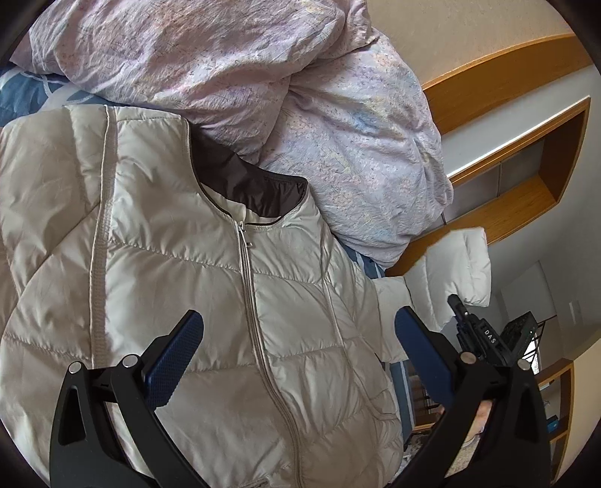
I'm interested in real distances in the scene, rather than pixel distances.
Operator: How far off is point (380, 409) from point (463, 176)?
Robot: 73.2 centimeters
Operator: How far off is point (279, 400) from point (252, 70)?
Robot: 34.2 centimeters
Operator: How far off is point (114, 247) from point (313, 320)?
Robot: 23.0 centimeters
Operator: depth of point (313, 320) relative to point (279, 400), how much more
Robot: 9.8 centimeters
